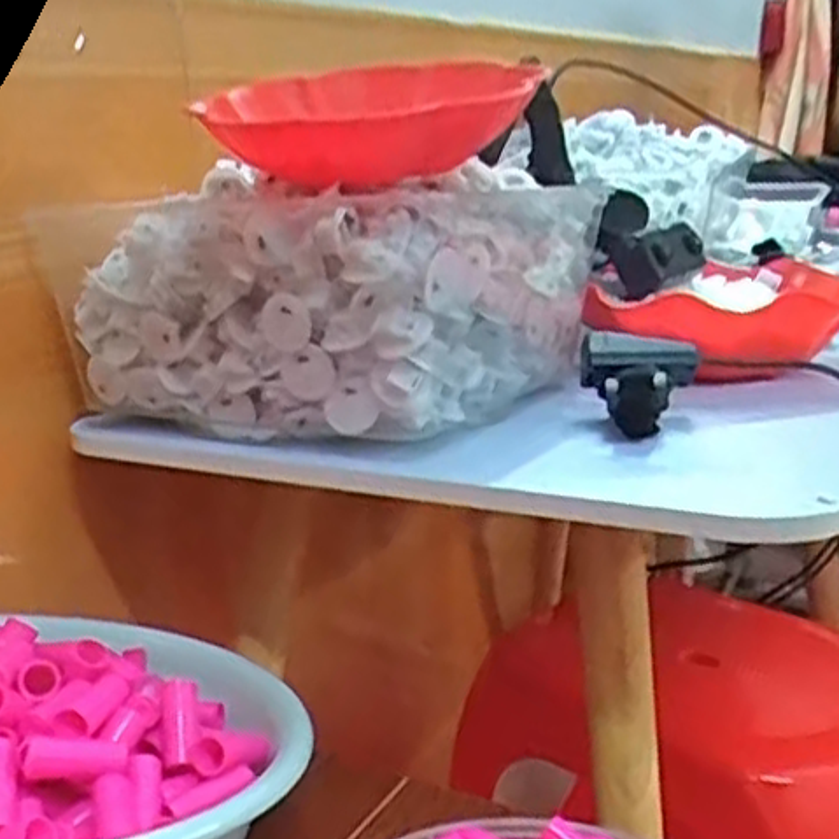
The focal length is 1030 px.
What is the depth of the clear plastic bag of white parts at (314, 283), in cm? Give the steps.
Edges: (39, 265), (592, 265)
True size ~ 36.6 cm
Apparent size = 592 - 39 = 553 px
Distance = focal length * true size / apparent size = 1030 * 36.6 / 553 = 68.2 cm
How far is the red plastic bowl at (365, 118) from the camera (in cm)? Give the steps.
Edges: (191, 116), (545, 70)
True size ~ 20.1 cm
Apparent size = sqrt((545 - 191)**2 + (116 - 70)**2) = 357 px
Distance = focal length * true size / apparent size = 1030 * 20.1 / 357 = 58.0 cm
